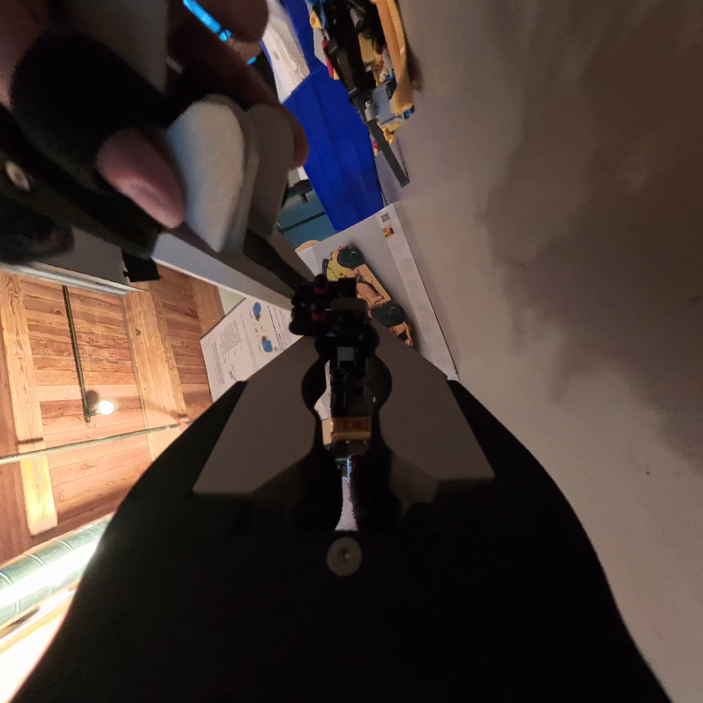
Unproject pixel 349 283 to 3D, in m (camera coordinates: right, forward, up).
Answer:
(-0.001, 0.127, 0.029)

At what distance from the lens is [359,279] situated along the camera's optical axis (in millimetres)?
438

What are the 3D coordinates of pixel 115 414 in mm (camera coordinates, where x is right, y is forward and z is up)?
(-2208, 2756, -590)

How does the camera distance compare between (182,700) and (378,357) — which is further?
(378,357)

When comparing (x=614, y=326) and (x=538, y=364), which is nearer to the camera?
(x=614, y=326)

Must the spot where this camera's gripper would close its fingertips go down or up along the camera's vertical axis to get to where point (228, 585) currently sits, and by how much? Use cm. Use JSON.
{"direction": "down", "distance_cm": 5.1}

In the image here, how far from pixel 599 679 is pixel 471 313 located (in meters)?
0.20

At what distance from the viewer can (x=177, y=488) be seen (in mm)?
64

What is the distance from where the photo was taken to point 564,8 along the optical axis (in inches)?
2.51

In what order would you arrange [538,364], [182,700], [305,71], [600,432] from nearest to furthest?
[182,700], [600,432], [538,364], [305,71]

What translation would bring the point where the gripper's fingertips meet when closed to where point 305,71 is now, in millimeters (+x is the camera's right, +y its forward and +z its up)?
(-52, 183, 304)

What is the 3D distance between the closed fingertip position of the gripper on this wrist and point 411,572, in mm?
117

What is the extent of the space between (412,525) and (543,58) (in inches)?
4.49

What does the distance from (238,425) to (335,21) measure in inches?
10.26

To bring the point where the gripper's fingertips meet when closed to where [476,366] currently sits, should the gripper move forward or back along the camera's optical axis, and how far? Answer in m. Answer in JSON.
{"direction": "forward", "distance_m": 0.114}

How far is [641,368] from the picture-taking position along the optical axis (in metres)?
0.08

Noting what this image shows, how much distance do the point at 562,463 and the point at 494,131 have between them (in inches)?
6.10

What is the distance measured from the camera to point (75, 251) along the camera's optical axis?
63.2cm

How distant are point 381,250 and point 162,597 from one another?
434 mm

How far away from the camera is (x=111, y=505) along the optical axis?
245.2 centimetres

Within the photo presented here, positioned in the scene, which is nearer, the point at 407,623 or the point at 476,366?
the point at 407,623

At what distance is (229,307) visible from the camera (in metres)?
4.48

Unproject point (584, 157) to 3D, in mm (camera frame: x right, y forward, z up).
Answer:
(57, 72, 47)

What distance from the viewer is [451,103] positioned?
132mm

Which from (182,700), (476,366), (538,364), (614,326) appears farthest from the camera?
(476,366)

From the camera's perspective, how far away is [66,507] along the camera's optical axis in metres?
2.17

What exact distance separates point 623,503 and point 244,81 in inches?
8.59
